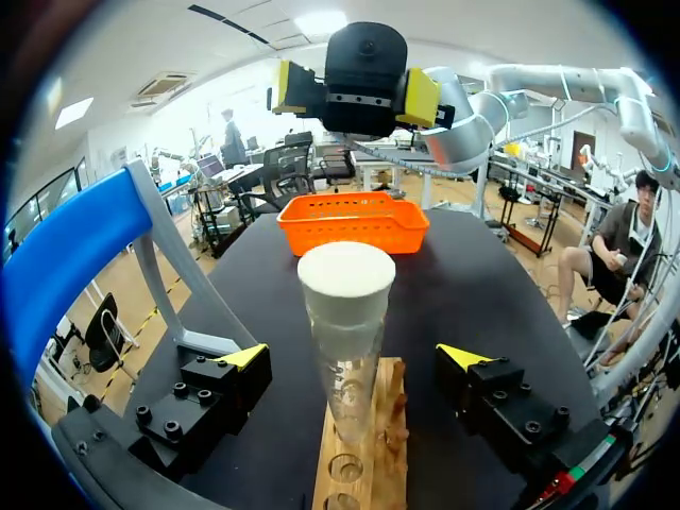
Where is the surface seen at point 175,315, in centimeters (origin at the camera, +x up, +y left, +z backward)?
(-7.3, 26.0, -25.5)

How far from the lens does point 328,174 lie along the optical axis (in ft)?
7.686

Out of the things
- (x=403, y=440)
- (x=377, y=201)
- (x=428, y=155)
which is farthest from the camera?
(x=428, y=155)

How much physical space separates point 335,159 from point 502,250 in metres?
2.625

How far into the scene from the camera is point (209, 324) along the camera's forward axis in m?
0.315

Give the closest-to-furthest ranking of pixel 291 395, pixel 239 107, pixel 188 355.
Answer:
pixel 291 395 → pixel 188 355 → pixel 239 107

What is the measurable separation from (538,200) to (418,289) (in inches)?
178.93

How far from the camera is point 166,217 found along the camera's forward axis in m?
0.156

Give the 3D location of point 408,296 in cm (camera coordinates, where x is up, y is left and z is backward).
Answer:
(-5.0, -9.3, -35.3)

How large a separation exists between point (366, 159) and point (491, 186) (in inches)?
144.39

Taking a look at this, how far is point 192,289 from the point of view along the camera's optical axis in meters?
0.189

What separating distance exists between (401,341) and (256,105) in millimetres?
5754

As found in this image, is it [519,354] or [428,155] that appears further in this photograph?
[428,155]

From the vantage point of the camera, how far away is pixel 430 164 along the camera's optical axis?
1549mm

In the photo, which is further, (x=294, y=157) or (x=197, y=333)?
(x=294, y=157)

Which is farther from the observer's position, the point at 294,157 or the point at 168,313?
the point at 294,157

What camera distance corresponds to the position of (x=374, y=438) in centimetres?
16.6

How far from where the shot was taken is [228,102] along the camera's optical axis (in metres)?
3.842

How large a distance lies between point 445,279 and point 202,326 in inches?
17.04

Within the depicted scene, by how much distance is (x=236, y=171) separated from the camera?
1822 mm

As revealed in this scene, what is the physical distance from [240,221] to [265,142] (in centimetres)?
318.8

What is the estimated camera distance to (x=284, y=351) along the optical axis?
0.916 feet

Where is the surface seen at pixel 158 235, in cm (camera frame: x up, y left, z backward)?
(2.9, 17.9, -15.2)
